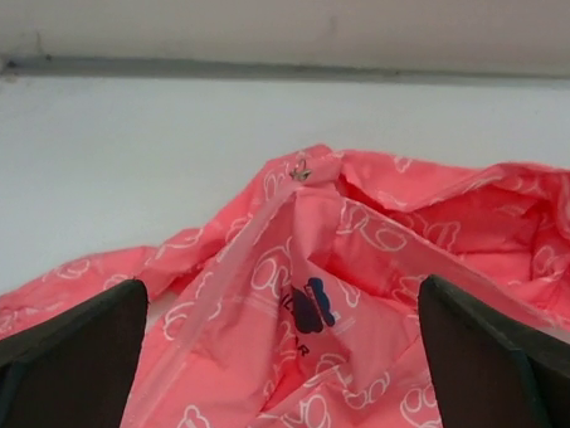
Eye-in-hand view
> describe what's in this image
A crumpled pinkish-red cloth with white outlines and a dark blue printed figure lies on a pale surface, with two dark gripper fingers in front.
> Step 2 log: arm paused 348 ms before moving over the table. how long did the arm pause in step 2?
348 ms
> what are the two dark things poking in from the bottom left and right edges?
They look like the gripper's own fingers.
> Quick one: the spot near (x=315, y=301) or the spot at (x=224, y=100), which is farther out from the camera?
spot at (x=224, y=100)
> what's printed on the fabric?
white outline drawings
